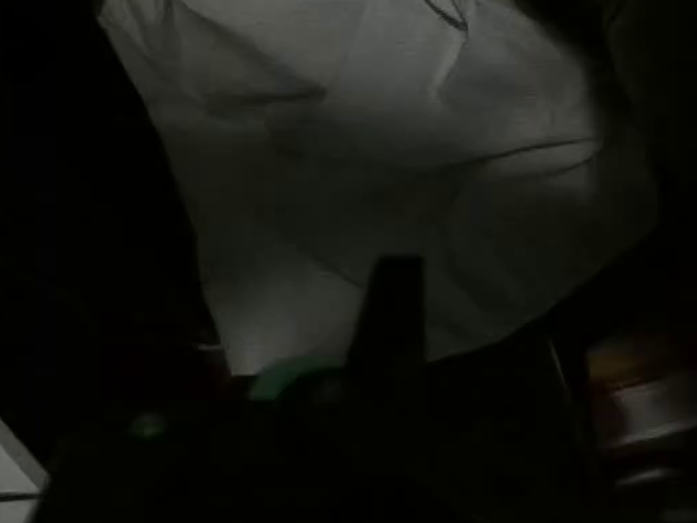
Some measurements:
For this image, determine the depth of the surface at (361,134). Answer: About 638 mm.
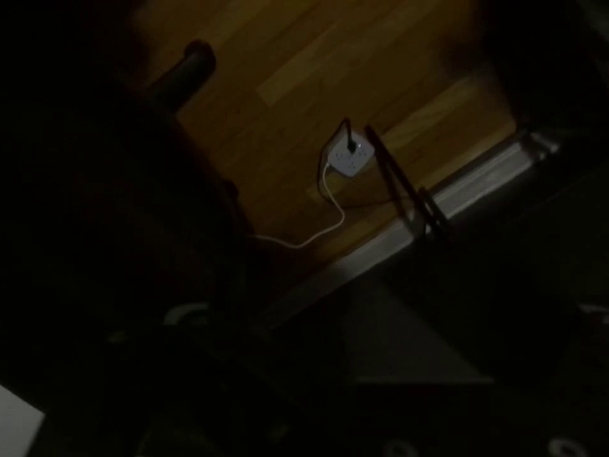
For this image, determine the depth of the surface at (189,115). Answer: About 1182 mm.
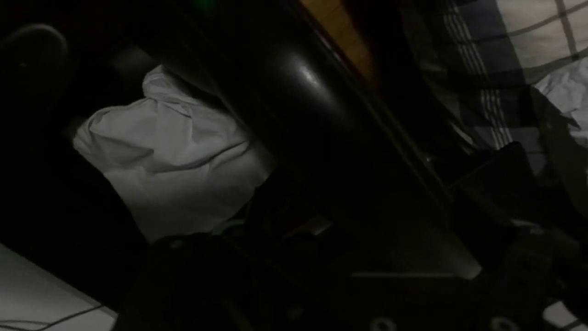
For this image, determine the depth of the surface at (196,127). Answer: About 632 mm.
